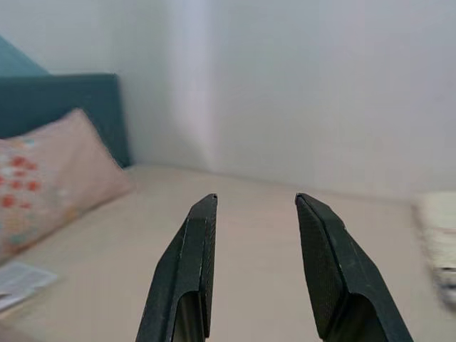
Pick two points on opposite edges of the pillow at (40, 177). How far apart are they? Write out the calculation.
Physical size ≈ 30.7 cm
Edge pixels: (18, 137), (65, 222)
Size in the image = √((65 − 18)² + (222 − 137)²) = 97 px
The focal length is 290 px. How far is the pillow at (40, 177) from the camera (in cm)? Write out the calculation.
Distance = focal length × physical size ÷ size in the image = 290 × 30.7 ÷ 97 = 91.8 cm
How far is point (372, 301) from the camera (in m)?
0.064
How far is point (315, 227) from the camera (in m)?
0.088
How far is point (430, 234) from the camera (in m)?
0.721
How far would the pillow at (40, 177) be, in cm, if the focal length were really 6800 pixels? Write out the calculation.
Distance = focal length × physical size ÷ size in the image = 6800 × 30.7 ÷ 97 = 2152.2 cm
